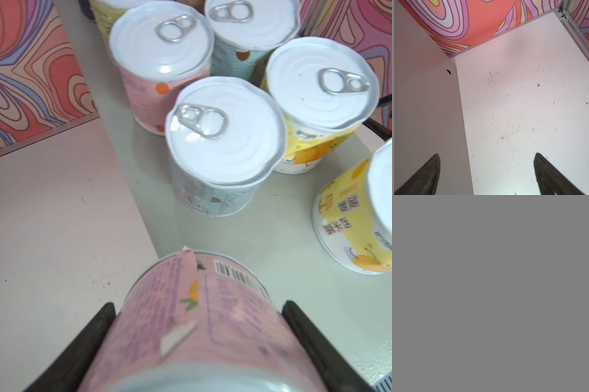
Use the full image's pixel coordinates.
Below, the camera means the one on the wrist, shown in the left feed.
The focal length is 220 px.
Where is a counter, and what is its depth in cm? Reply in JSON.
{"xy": [280, 237], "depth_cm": 17.6}
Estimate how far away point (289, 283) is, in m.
0.165
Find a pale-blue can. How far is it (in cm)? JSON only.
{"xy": [220, 149], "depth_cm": 13.3}
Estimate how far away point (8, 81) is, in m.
0.492
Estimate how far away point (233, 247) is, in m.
0.173
